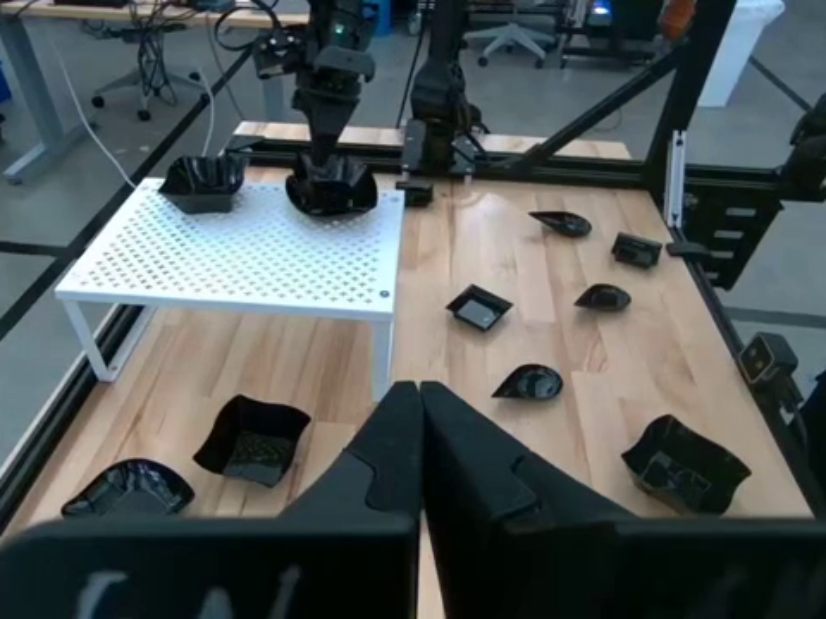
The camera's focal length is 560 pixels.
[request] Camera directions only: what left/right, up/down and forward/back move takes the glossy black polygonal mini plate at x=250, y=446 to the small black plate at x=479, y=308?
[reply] right 0.251 meters / up 0.133 meters / forward 0.169 meters
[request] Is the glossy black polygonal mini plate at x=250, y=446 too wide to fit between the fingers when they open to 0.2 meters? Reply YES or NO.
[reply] NO
